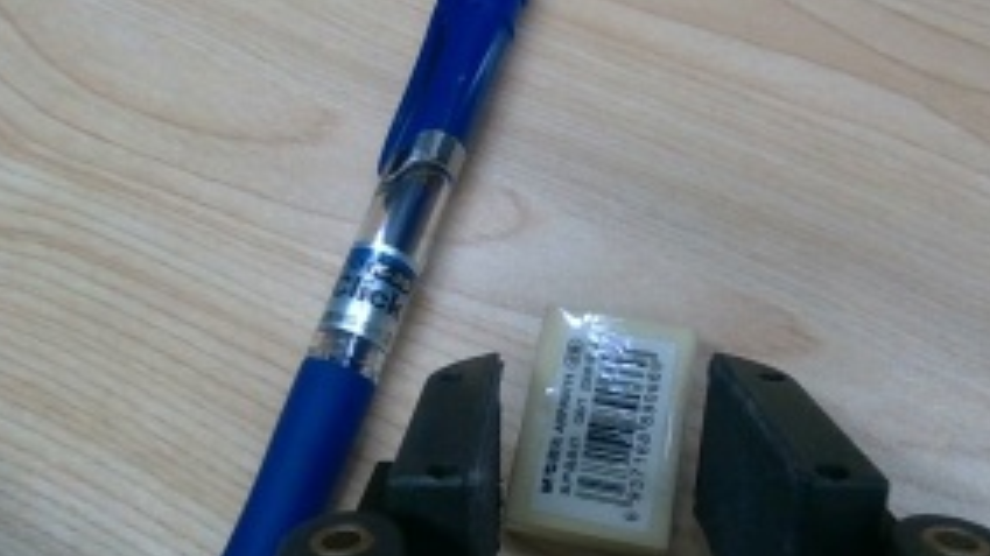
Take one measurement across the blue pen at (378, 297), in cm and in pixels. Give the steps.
Actual size: about 1.1 cm
Opposite edges: (336, 282), (405, 308)
Size in the image = sqrt((405 - 336)^2 + (308 - 282)^2) = 74 px
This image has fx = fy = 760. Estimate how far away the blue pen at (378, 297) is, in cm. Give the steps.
Depth = focal length * actual size / size in the image = 760 * 1.1 / 74 = 11.3 cm
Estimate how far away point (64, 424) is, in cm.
12.4
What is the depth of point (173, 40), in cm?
14.9
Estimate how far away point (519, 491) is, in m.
0.10
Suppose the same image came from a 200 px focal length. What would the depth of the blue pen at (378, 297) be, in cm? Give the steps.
Depth = focal length * actual size / size in the image = 200 * 1.1 / 74 = 3.0 cm
